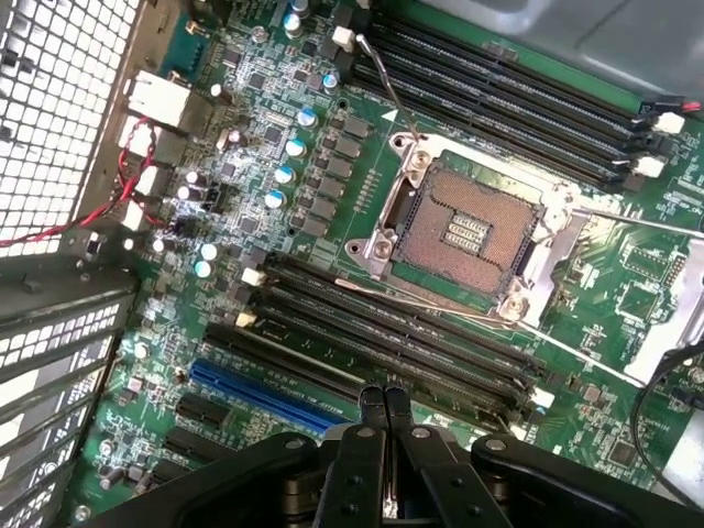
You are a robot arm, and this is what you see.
If I drew a straight line from the green motherboard @ <617, 277> to the processor socket @ <465, 233>, how long would it be? Answer in mm. Answer in JSON.
Answer: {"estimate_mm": 78}
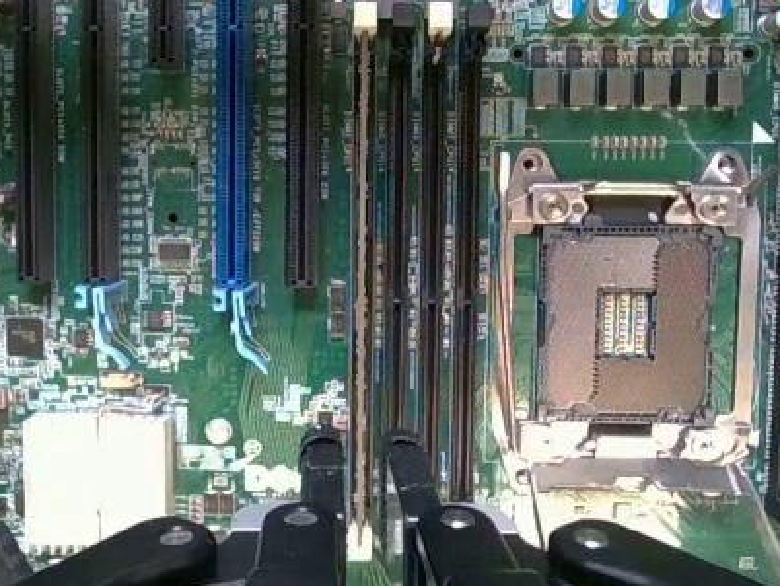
If I drew a straight line from the green motherboard @ <141, 349> to the square processor socket @ <625, 293>, how long would it be? Answer in mm. Answer in JSON.
Answer: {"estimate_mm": 147}
